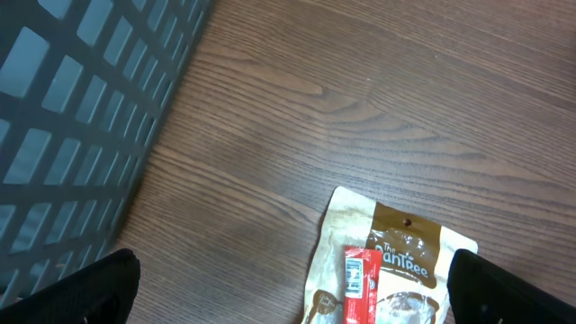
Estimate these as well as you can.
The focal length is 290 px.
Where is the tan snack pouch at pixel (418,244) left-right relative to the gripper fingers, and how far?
12.5 centimeters to the right

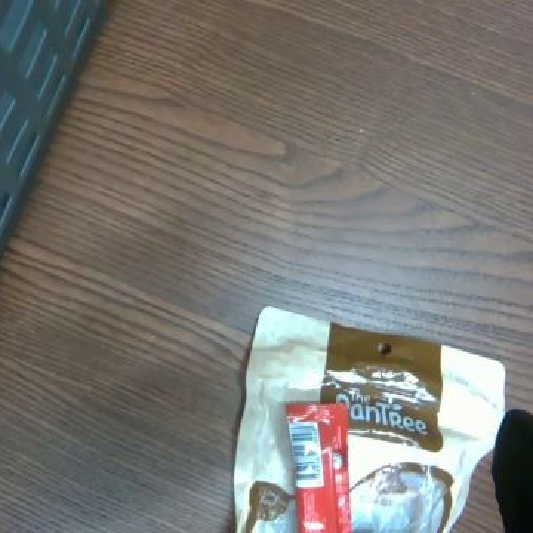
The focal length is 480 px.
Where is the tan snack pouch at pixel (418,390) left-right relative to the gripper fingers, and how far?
10.9 centimeters to the right

